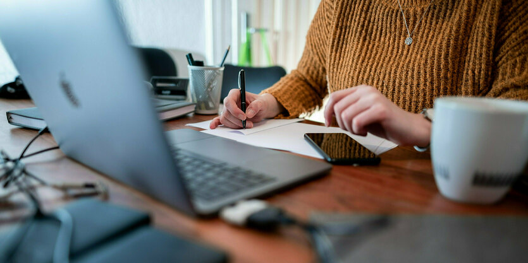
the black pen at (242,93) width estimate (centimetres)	1.0
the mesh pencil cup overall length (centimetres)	10.3
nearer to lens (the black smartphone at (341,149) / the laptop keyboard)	laptop keyboard
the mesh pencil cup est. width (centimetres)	7.1
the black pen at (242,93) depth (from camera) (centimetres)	79.6
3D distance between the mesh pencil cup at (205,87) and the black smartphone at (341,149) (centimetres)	41.6
